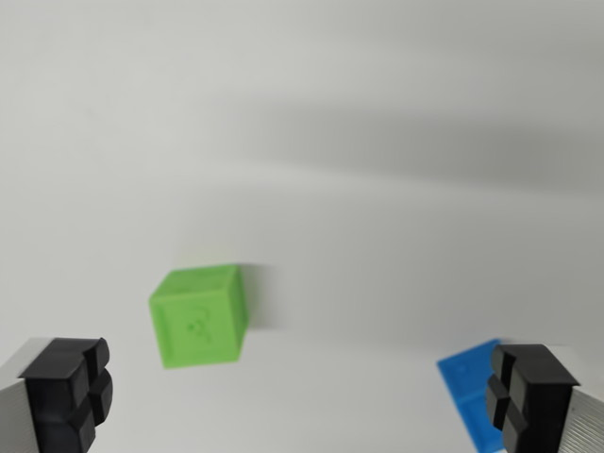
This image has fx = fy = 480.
**Not the pixel distance, the real one: how far is the point at (164,357) from the point at (162,233), in cm?**
Around 9.2 cm.

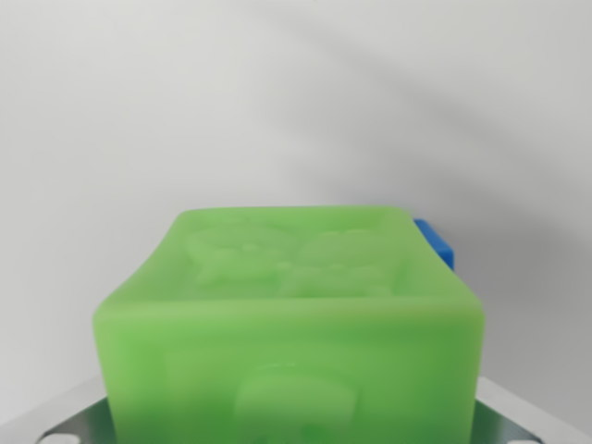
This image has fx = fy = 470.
**Not the pixel distance, the real one: how far is the point at (501,261) from the point at (563,218), in cm?**
Around 4.0 cm.

